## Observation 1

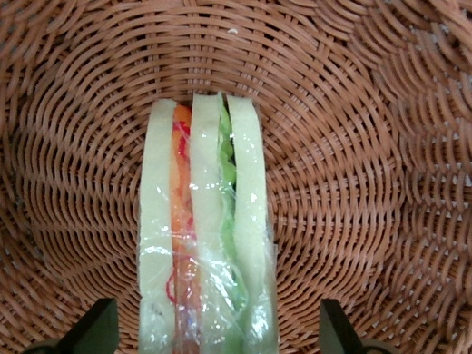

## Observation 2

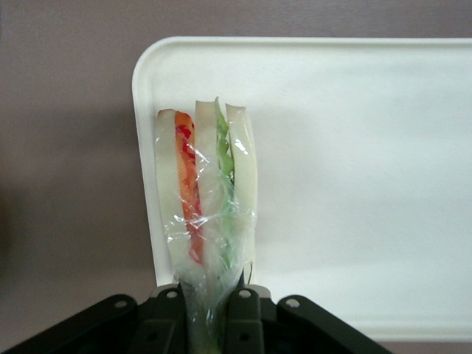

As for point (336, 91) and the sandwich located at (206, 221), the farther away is point (336, 91).
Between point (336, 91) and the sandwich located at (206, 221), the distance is 0.14 metres.
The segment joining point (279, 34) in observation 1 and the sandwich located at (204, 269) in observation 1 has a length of 0.11 metres.
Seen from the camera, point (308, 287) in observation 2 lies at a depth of 0.27 metres.
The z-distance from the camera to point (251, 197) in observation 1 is 0.14 metres.
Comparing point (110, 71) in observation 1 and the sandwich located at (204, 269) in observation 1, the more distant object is point (110, 71) in observation 1.
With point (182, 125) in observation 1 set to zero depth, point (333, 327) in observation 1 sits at -0.03 metres.
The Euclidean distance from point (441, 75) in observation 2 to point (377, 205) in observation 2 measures 0.11 metres.
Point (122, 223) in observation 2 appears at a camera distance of 0.25 metres.
